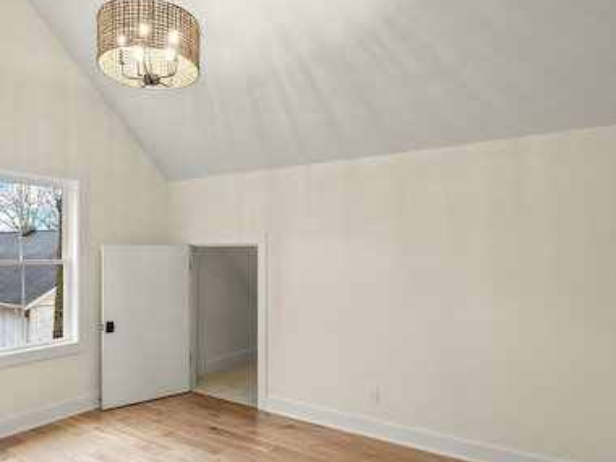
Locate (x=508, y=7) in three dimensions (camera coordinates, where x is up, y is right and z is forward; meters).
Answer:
(1.20, 1.06, 2.58)

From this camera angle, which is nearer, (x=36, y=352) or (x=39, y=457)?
(x=39, y=457)

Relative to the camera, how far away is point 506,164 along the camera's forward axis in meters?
3.22

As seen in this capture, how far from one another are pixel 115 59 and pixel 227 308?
385 centimetres

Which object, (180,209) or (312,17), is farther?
(180,209)

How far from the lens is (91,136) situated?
395 centimetres

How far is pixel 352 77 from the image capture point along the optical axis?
3189mm

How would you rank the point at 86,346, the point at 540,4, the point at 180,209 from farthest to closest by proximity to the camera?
the point at 180,209, the point at 86,346, the point at 540,4

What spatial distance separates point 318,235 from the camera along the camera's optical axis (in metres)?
3.87

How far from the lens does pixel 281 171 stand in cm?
410

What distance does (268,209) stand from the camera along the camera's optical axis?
4157mm

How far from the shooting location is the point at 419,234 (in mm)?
3461

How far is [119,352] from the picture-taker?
3951mm

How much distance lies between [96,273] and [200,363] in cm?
181

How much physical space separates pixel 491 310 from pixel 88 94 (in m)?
3.84

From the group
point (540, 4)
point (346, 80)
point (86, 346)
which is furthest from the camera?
point (86, 346)

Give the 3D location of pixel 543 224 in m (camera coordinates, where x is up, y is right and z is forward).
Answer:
(0.03, 1.51, 3.08)

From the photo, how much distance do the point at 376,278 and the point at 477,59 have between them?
167cm

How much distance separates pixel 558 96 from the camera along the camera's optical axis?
291cm

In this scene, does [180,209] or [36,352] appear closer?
[36,352]

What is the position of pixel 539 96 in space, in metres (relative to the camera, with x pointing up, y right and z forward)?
(0.82, 1.40, 2.96)

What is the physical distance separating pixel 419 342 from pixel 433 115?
5.44 ft

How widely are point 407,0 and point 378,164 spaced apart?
1.26m
